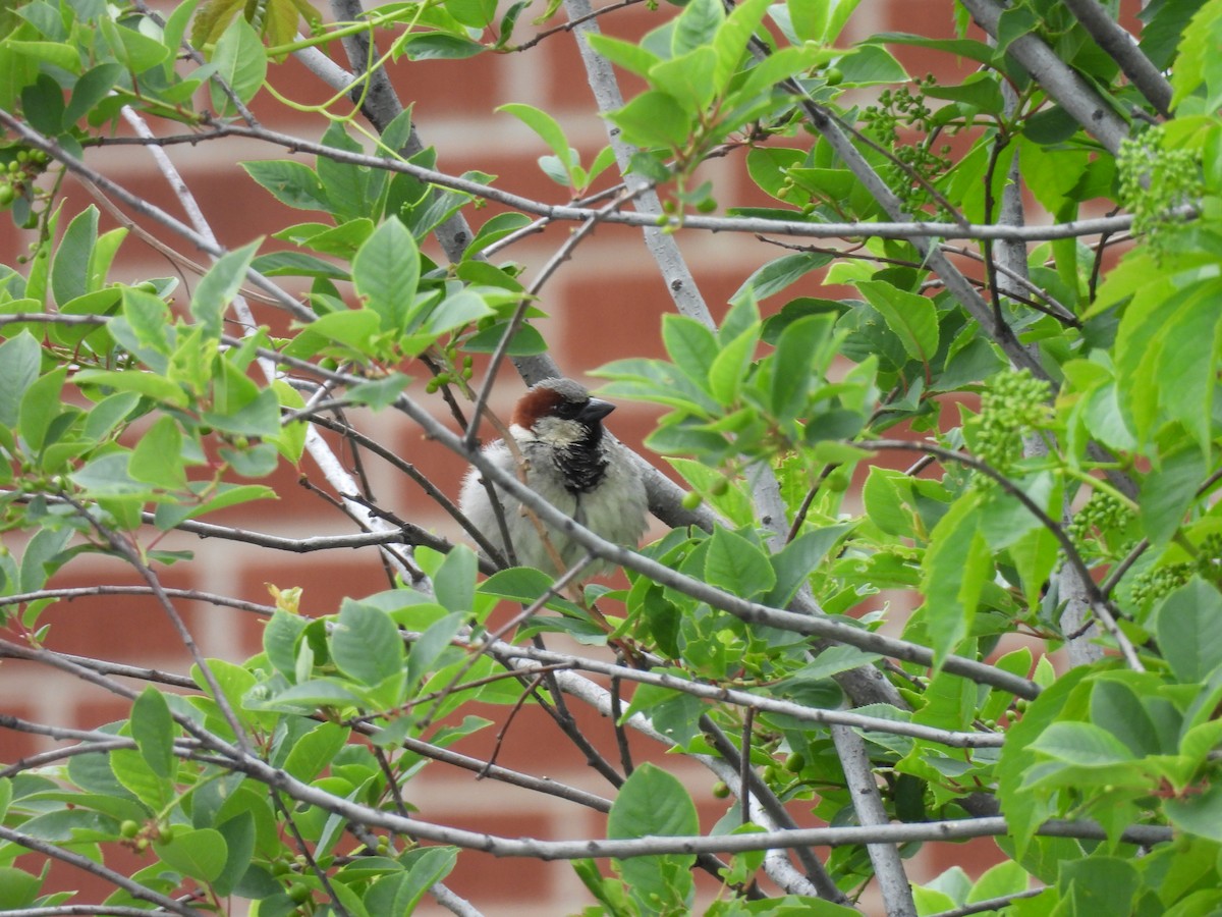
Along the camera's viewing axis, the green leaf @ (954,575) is 87cm out.
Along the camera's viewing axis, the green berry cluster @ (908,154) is 103cm out.
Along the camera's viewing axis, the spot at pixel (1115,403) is 87cm out.
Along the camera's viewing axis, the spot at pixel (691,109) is 89cm out.
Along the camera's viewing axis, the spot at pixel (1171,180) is 84cm out.
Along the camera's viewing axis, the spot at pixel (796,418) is 87cm out.
